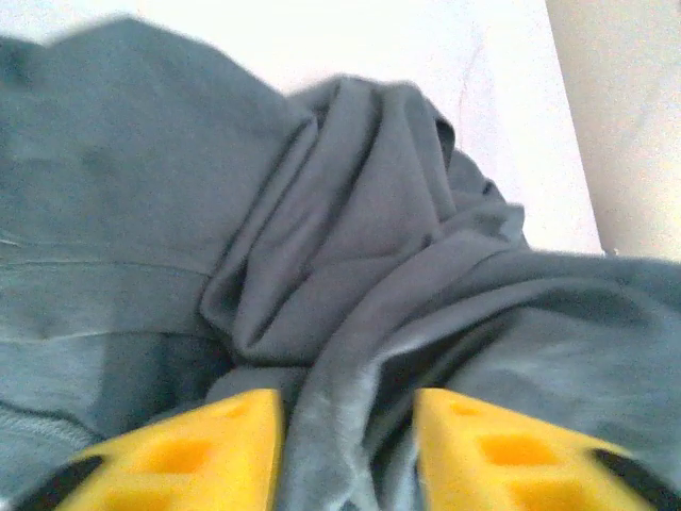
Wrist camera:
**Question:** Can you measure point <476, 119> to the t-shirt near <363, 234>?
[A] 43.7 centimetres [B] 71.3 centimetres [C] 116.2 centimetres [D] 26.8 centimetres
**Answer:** D

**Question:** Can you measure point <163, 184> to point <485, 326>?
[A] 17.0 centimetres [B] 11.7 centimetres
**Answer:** B

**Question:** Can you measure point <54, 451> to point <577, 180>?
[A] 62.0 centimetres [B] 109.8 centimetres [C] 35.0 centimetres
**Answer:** A

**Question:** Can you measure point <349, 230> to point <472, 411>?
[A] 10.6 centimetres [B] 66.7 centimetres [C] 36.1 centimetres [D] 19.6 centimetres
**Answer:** A

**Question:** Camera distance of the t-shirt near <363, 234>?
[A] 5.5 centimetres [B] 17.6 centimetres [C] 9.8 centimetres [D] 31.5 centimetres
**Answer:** B

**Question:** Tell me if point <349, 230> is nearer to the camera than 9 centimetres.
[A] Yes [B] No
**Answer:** B

